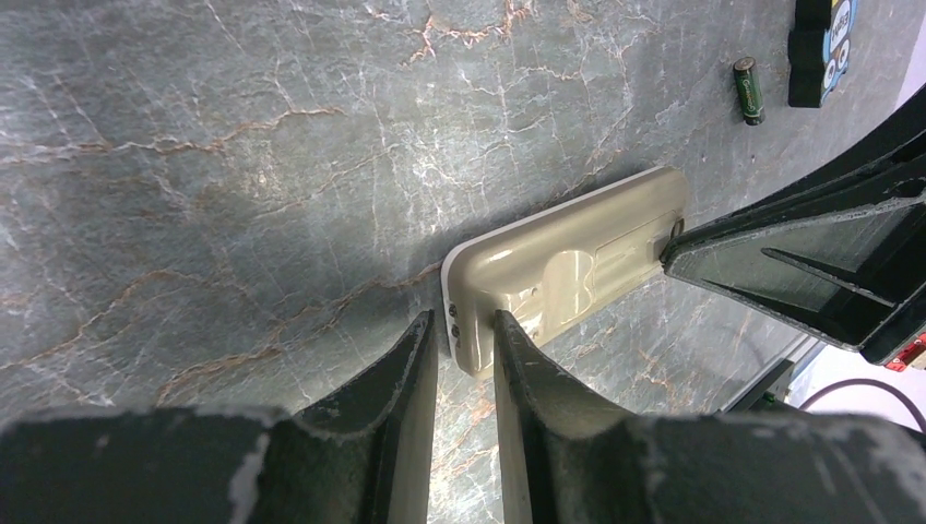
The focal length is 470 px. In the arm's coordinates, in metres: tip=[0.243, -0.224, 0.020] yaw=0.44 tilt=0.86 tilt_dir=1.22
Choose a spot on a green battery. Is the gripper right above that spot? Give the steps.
Green battery: pixel (744, 68)
Spot straight below the gripper: (464, 322)
Gap right in the image ≈ 0.197 m
Gap up in the image ≈ 0.084 m
Image right, in the arm's axes = (cos(yaw), sin(yaw)) = (cos(0.44), sin(0.44)) = (0.905, 0.426)
Image up, in the arm's axes = (-sin(yaw), cos(yaw)) = (-0.426, 0.905)
Move = gap right * image right + gap up * image up = 0.197 * (0.905, 0.426) + 0.084 * (-0.426, 0.905) = (0.143, 0.160) m
Target = tip + move = (0.243, -0.224) + (0.143, 0.160) = (0.386, -0.064) m
Distance to move = sqrt(0.143^2 + 0.160^2) = 0.215 m
Lined up (within 0.02 m)? 0.215 >= 0.02, so no
